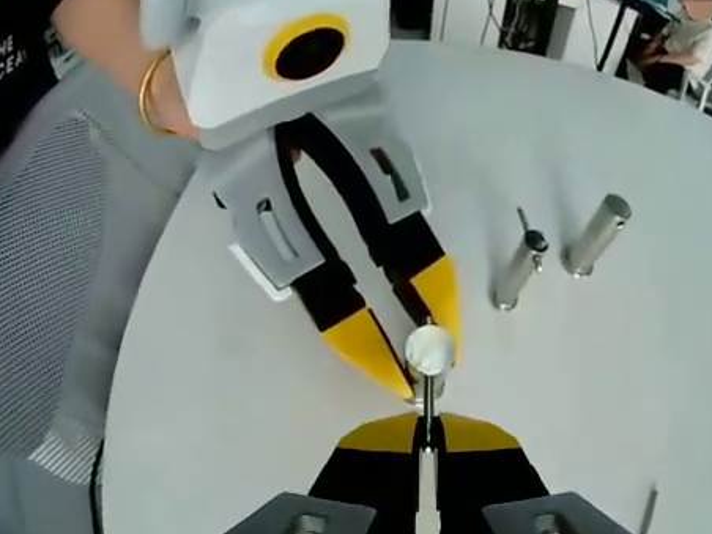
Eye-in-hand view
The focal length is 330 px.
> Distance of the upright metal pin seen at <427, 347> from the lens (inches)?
4.7 in
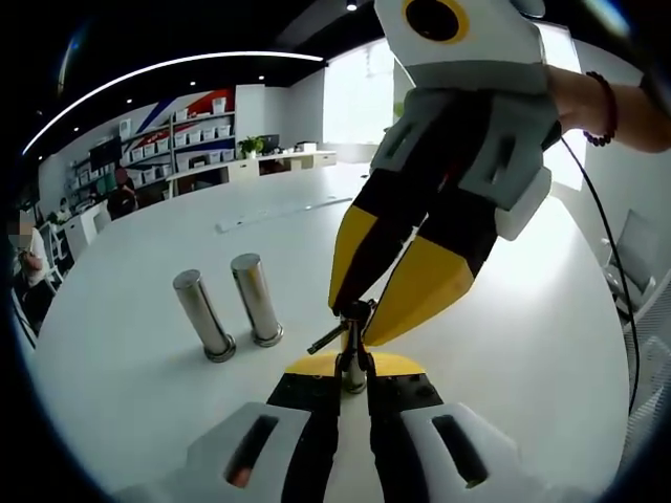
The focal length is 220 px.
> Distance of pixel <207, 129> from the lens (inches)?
136.3 in
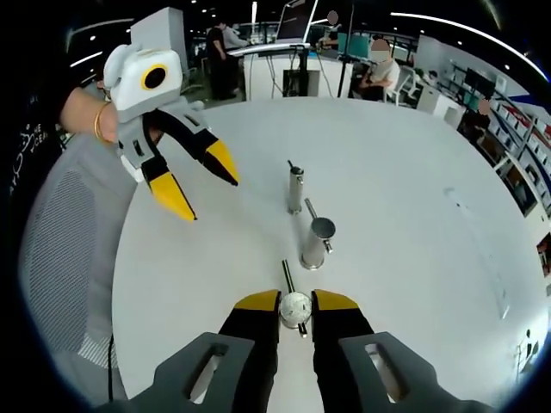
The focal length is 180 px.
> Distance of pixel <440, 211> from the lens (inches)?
9.0 in
